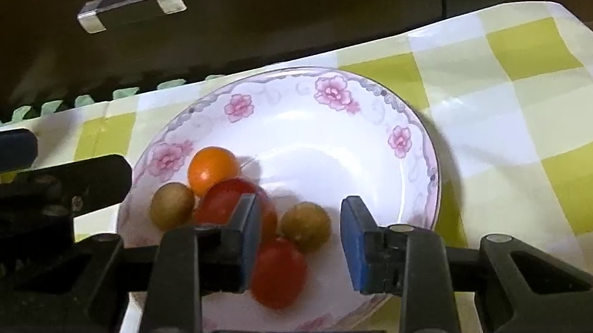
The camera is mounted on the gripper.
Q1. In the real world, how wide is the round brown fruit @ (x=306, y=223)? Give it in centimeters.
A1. Roughly 2.6 centimeters.

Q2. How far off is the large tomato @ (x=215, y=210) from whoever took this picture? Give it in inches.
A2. Roughly 8.7 inches.

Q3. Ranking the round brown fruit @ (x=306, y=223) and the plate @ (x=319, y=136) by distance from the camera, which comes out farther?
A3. The plate.

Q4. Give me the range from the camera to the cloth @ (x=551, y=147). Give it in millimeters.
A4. Roughly 237 millimeters.

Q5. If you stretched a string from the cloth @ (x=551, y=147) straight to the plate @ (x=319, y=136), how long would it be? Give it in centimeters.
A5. Roughly 14.5 centimeters.

